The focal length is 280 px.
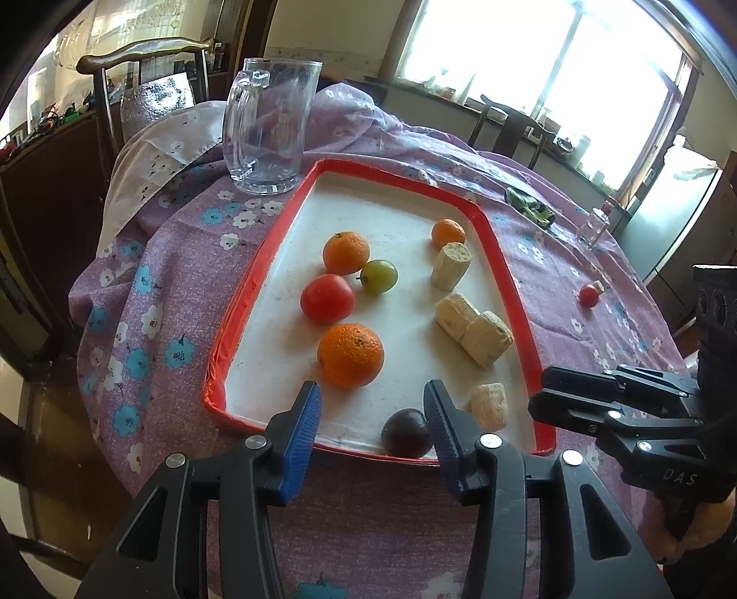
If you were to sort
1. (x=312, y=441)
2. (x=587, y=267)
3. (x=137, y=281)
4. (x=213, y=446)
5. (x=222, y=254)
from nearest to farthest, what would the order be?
(x=312, y=441), (x=213, y=446), (x=137, y=281), (x=222, y=254), (x=587, y=267)

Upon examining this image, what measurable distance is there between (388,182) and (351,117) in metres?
0.17

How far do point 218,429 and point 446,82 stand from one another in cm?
184.2

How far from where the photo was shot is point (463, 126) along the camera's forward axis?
1.30m

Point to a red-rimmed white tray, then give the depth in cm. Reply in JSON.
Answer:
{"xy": [258, 281], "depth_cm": 17.6}

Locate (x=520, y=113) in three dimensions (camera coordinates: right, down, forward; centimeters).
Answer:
(79.2, -108.4, 107.8)

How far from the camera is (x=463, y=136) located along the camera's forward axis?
1337 millimetres

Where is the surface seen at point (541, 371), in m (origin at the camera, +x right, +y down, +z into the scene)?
(0.123, 0.041, 0.178)

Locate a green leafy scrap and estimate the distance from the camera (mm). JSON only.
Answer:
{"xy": [530, 205], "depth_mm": 457}

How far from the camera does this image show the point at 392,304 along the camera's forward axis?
217 mm

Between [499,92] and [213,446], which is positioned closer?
[213,446]

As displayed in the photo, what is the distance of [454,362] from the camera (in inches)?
7.79

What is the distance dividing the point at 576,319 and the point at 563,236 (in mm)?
293

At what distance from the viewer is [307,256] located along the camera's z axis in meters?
0.23

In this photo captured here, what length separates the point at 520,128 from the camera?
1.14 m

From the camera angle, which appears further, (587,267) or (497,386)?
(587,267)

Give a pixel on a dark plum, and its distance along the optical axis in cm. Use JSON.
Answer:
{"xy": [406, 433], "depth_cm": 13.5}

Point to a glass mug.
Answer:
(270, 129)

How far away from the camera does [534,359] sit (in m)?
0.19

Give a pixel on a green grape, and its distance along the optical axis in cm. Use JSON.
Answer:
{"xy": [379, 275], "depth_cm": 20.5}

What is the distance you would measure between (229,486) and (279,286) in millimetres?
159

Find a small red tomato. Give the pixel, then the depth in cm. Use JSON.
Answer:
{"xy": [588, 295], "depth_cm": 31.1}

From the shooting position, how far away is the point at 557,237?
43.5cm
